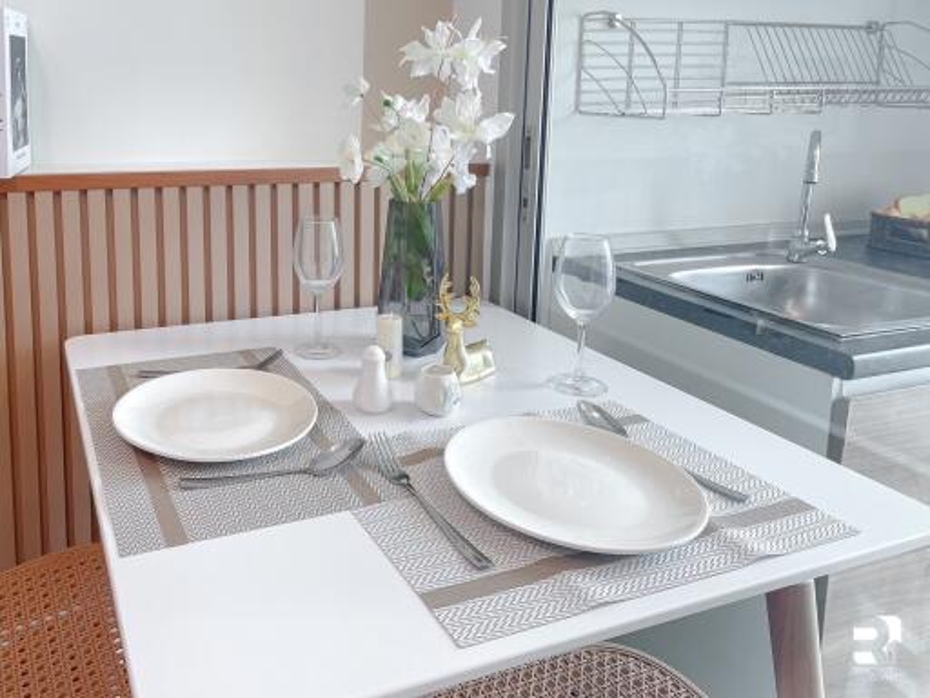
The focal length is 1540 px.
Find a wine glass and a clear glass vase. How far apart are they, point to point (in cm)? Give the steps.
Wine glass: pixel (583, 300), depth: about 171.0 cm
Clear glass vase: pixel (415, 273), depth: about 181.8 cm
Gap across the image: about 19.5 cm
Depth gap = 181.8 - 171.0 = 10.8 cm
Straight-line distance = sqrt(gap across the image^2 + depth gap^2) = sqrt(19.5^2 + 10.8^2) = 22.3 cm
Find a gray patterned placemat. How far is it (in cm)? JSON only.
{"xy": [565, 571], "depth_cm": 131.3}
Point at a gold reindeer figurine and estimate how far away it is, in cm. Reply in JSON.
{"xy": [455, 326], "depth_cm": 171.1}
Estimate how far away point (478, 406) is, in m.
1.65
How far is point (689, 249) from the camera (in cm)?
188.7
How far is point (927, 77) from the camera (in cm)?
153.4
